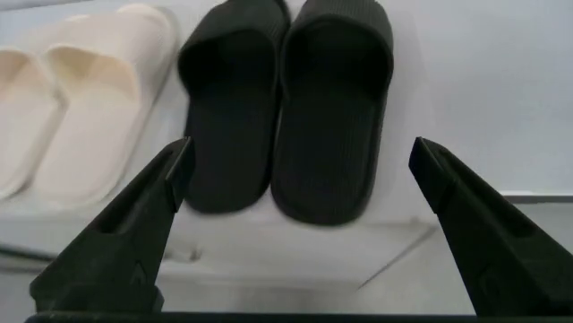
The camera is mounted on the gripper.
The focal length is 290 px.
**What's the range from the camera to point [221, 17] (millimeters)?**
272 mm

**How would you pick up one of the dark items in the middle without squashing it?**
Pinch it gently by a side edge.

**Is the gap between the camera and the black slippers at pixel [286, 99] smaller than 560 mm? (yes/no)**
yes

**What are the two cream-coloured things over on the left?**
They are a pair of slippers.

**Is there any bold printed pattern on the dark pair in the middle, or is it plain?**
The dark pair looks plain, with no bold printed pattern.

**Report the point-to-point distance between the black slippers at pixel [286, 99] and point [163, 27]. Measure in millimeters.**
172 mm

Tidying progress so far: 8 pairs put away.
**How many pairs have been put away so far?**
8 pairs

